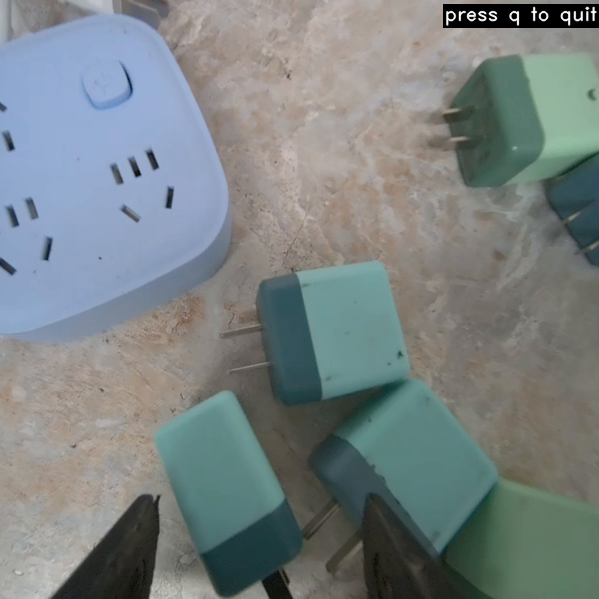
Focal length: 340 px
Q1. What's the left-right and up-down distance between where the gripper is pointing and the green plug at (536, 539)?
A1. Right 9.1cm, down 1.6cm.

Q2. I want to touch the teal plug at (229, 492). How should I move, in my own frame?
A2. Left 0.5cm, up 0.8cm, forward 0.0cm.

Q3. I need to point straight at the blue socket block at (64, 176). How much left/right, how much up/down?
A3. Left 6.1cm, up 7.8cm.

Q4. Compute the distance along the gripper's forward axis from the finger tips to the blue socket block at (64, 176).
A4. ~6.0cm.

